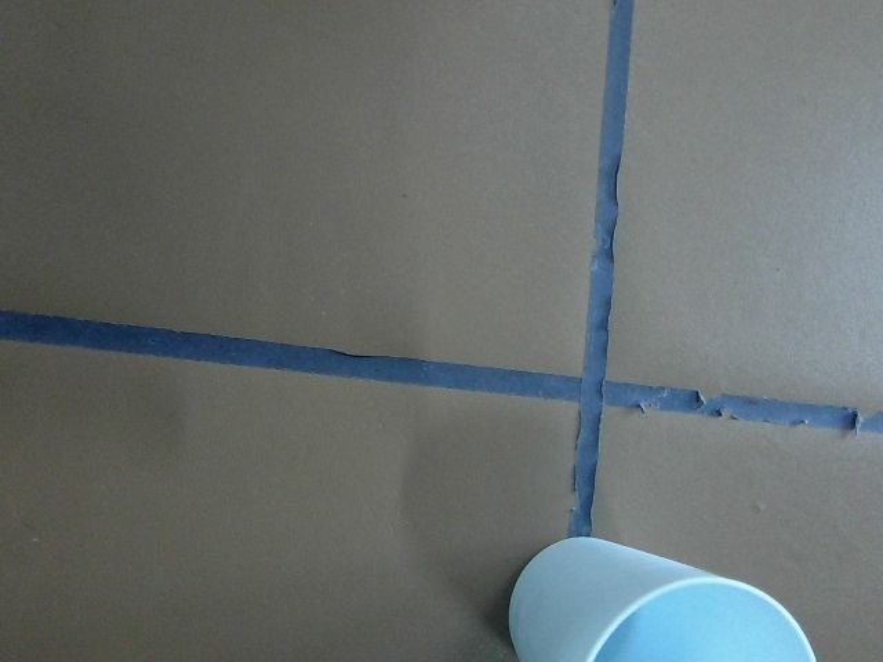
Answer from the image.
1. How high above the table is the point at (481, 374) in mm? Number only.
0
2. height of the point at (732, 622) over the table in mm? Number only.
62
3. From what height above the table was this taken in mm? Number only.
241
